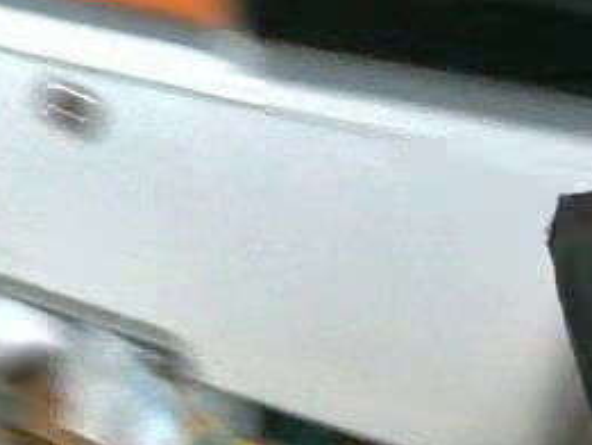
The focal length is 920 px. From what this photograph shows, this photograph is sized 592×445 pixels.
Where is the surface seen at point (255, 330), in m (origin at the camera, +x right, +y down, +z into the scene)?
(-0.019, 0.046, 0.398)

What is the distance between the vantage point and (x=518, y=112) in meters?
0.303

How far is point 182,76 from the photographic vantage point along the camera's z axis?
33.7 cm

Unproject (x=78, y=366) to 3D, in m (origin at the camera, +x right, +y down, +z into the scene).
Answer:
(-0.109, 0.072, 0.450)

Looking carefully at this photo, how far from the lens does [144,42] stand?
1.096 ft

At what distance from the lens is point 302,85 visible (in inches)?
12.77

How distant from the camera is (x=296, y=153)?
34.1cm

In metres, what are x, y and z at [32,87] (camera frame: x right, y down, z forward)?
(-0.107, -0.054, 0.360)

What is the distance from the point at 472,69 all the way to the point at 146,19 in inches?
4.67

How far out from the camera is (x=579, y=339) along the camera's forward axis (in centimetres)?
9.9

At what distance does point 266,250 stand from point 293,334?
43 millimetres

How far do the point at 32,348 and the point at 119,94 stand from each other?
0.542ft

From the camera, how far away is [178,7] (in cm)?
31.9

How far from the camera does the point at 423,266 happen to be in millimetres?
350

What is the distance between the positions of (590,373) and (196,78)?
25.8 cm

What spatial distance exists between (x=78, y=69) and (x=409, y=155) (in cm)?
13.2

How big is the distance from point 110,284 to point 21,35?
0.403 ft

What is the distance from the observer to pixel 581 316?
0.325 ft
